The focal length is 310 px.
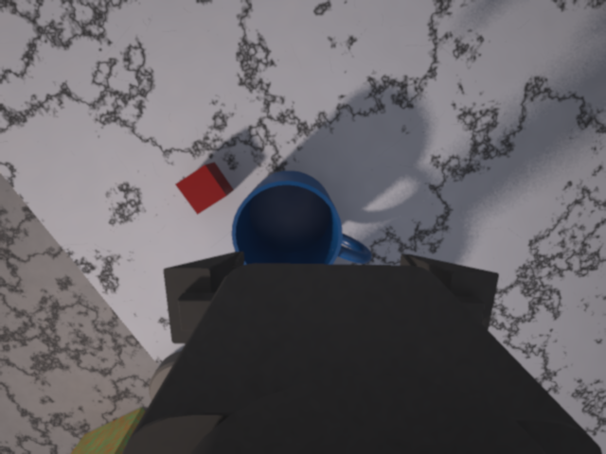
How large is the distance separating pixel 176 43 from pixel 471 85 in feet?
0.868

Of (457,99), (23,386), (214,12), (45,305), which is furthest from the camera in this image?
(23,386)

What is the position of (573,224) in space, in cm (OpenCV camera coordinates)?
(27.9, -0.2, 31.6)

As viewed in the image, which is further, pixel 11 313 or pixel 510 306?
pixel 11 313

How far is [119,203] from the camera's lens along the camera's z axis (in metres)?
0.305

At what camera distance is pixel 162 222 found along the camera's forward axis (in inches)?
12.25

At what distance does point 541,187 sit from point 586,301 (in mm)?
149

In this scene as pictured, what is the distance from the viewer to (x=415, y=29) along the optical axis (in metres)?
0.265

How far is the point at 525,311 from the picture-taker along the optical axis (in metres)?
0.344

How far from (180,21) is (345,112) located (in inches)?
6.34

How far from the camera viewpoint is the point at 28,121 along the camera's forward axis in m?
0.283

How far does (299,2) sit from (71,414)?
5.407 feet

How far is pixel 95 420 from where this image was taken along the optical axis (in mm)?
1245

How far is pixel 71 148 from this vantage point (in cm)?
29.0

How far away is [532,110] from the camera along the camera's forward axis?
0.285 m

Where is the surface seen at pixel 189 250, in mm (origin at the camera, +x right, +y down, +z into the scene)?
(-118, 24, 320)

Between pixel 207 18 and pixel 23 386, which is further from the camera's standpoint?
pixel 23 386
